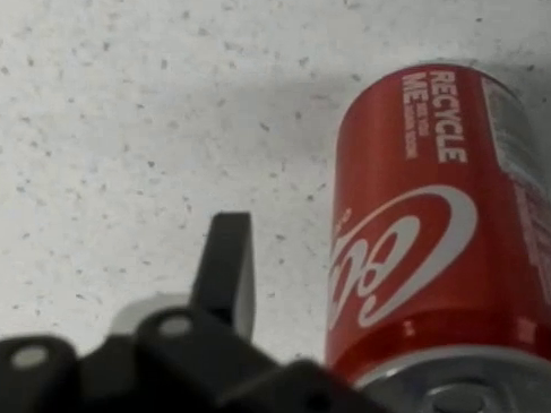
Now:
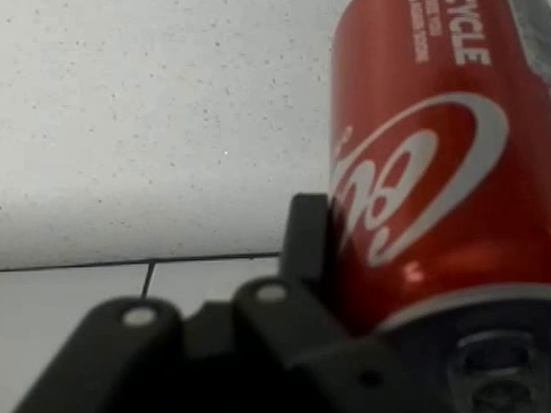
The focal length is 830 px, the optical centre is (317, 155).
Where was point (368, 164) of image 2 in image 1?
moved
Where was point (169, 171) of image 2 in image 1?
out of view
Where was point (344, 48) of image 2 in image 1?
moved
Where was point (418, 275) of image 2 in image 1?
moved
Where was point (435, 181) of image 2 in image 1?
moved
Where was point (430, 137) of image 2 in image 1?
moved
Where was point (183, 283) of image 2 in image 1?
out of view
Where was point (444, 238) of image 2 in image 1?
moved
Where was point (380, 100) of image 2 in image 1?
moved
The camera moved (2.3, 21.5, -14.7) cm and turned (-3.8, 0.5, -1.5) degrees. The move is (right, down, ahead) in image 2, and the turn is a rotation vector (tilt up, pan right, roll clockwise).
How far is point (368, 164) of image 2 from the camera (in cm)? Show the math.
Match in image 1: it moved, so can't triangulate
Estimated depth ~ 14.4 cm
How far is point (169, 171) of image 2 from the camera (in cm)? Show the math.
Match in image 1: out of view, so can't triangulate
Estimated depth ~ 61.0 cm
